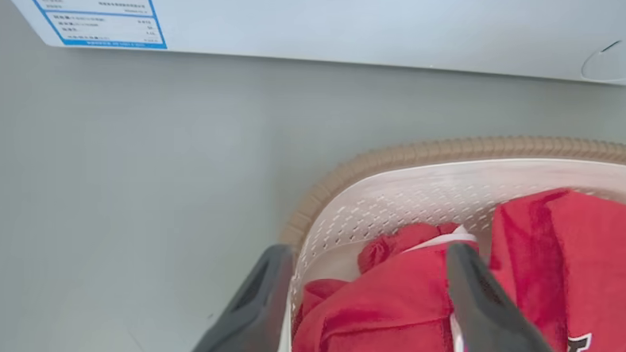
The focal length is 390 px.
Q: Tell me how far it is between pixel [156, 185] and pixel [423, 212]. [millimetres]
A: 199 mm
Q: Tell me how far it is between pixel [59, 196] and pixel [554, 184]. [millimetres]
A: 354 mm
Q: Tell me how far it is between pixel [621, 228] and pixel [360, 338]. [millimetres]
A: 196 mm
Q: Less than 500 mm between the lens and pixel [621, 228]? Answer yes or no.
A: Yes
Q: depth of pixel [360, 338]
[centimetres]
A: 22.9 cm
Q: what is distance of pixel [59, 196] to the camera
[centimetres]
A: 30.6 cm
